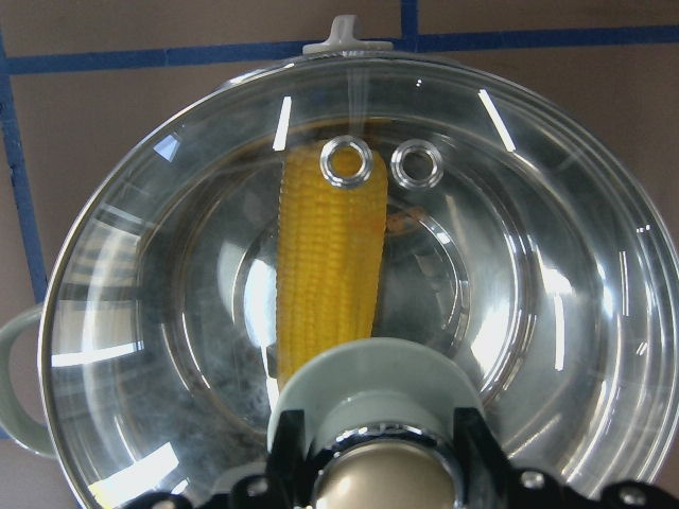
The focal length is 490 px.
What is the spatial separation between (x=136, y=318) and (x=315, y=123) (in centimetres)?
11.2

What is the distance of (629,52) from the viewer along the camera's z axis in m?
0.293

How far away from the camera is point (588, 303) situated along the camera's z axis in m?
0.214

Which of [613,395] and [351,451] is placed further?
[613,395]

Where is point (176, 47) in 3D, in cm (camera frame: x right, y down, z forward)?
(-9.7, -11.8, 28.2)

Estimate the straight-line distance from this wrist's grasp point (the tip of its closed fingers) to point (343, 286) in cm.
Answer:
7.8

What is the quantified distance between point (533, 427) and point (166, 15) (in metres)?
0.298

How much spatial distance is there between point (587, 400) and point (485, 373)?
0.221 ft

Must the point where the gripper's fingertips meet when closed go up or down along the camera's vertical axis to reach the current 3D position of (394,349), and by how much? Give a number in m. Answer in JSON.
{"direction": "up", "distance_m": 0.029}

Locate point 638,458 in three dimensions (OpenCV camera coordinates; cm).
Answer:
(11.9, 8.5, 19.9)

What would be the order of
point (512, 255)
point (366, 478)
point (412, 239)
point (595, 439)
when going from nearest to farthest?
point (366, 478)
point (595, 439)
point (512, 255)
point (412, 239)

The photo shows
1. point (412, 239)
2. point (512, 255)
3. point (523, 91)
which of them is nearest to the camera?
point (523, 91)

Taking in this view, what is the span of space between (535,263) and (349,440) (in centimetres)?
15.3

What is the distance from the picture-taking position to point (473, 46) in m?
0.289

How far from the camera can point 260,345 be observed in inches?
10.93

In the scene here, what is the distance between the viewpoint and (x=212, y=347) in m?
0.265

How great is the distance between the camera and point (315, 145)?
0.202 metres

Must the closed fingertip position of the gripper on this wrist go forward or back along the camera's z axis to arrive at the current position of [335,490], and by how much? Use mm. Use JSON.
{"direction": "back", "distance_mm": 31}

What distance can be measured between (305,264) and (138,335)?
78 millimetres

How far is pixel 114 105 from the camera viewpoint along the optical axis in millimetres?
288

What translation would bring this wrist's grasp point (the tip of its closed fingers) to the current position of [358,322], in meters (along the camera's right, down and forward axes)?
(-0.005, -0.026, 0.071)

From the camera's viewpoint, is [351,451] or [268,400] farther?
[268,400]

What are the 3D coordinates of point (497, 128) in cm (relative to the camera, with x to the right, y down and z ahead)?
(5.5, -4.4, 17.8)

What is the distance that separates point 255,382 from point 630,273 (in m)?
0.195

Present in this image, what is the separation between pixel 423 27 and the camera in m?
0.285

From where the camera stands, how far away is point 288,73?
0.539ft

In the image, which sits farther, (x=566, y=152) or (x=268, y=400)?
(x=268, y=400)
